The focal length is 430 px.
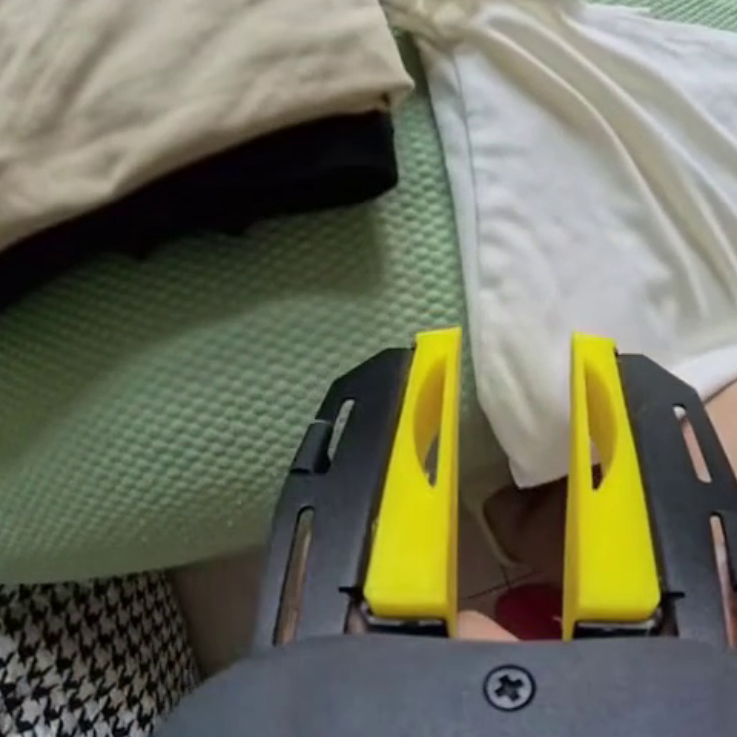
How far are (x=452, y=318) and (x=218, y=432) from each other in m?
0.142

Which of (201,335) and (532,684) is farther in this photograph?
(201,335)

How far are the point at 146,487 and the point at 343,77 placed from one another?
247mm

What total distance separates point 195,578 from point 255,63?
75.2 cm

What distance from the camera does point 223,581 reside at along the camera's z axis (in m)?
0.692

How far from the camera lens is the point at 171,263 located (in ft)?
0.820

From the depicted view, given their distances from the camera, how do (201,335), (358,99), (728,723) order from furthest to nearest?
(201,335) → (358,99) → (728,723)

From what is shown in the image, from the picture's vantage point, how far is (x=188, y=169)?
221 mm

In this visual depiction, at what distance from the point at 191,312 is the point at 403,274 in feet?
0.401

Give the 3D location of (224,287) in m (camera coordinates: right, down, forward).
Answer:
(-0.083, -0.044, 0.243)

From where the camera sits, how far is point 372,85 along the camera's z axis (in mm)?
191

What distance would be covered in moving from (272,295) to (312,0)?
0.178m

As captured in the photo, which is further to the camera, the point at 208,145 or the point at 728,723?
the point at 208,145

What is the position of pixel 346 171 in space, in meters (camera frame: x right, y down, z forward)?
(-0.016, -0.099, 0.210)

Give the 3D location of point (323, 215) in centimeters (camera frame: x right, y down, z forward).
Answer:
(-3.0, -8.8, 24.8)

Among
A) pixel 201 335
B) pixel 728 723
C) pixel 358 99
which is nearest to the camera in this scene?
pixel 728 723

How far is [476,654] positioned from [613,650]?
0.061 feet

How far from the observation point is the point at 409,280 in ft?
0.769

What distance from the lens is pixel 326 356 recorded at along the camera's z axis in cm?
23.3

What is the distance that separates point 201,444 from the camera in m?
0.238

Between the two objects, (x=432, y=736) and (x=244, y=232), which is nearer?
(x=432, y=736)

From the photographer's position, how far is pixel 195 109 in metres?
0.198

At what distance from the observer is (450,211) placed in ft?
0.771
